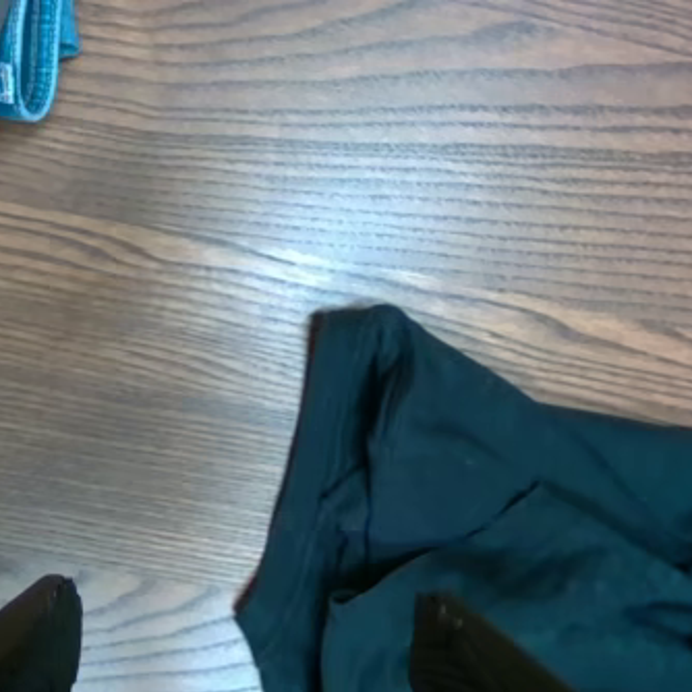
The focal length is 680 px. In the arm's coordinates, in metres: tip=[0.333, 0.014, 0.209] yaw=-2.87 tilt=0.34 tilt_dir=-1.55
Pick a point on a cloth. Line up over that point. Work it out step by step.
Cloth: pixel (684, 558)
Spot straight below the gripper: (207, 388)
Error right in the image ≈ 0.237 m
Error up in the image ≈ -0.085 m
Image right, in the arm's axes = (cos(yaw), sin(yaw)) = (cos(-2.87), sin(-2.87)) = (-0.963, -0.268)
Image up, in the arm's axes = (-sin(yaw), cos(yaw)) = (0.268, -0.963)
Move = error right · image right + error up · image up = 0.237 · (-0.963, -0.268) + (-0.085) · (0.268, -0.963) = (-0.251, 0.018) m
Goal = tip + move = (0.333, 0.014) + (-0.251, 0.018) = (0.082, 0.032) m
Distance to move = √((-0.251)² + 0.018²) = 0.252 m
Lined up to begin with (within 0.02 m)? 0.252 ≥ 0.02, so no
